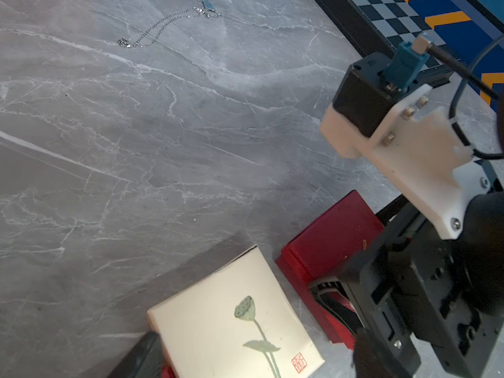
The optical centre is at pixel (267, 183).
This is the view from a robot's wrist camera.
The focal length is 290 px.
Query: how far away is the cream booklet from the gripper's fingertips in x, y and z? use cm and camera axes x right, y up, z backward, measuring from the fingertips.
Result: [-1.4, -5.1, -9.1]
